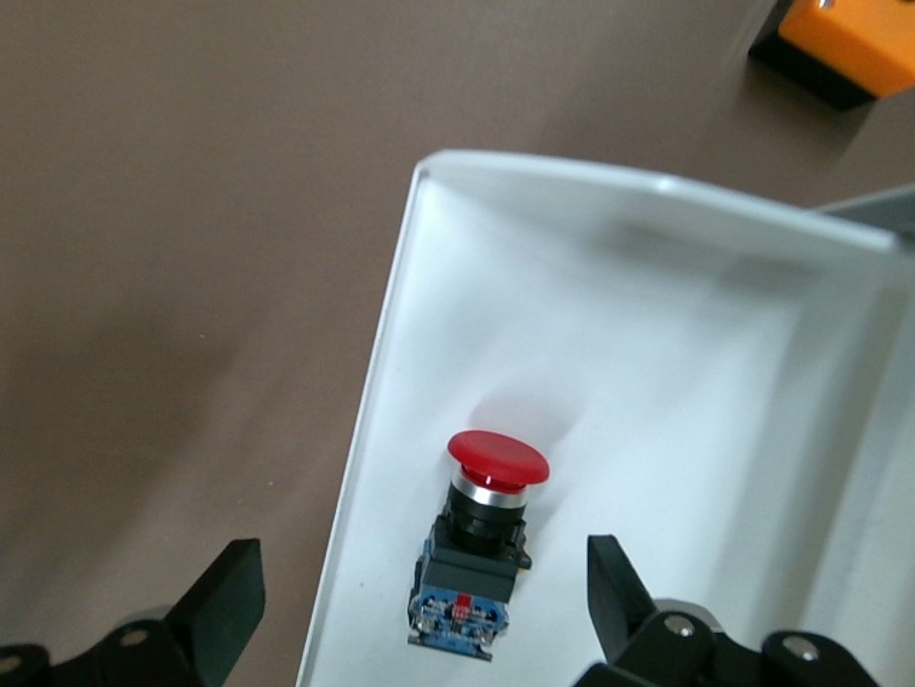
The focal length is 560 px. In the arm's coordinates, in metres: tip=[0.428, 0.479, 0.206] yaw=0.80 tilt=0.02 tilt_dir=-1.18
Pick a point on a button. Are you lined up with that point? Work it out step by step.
Button: pixel (479, 544)
Going straight down, the gripper lands at: (433, 472)
Offset right in the picture ~ 0.018 m
Offset up in the picture ~ -0.021 m
Picture right, in the arm's axes = (cos(yaw), sin(yaw)) = (cos(0.80), sin(0.80)) = (0.697, 0.717)
Picture up, in the arm's axes = (-sin(yaw), cos(yaw)) = (-0.717, 0.697)
Move = offset right * picture right + offset up * picture up = 0.018 * (0.697, 0.717) + (-0.021) * (-0.717, 0.697) = (0.028, -0.002) m
Target = tip + move = (0.428, 0.479) + (0.028, -0.002) = (0.456, 0.477) m
Length of the move = sqrt(0.028**2 + (-0.002)**2) = 0.028 m
Lined up (within 0.02 m)? 0.028 >= 0.02, so no
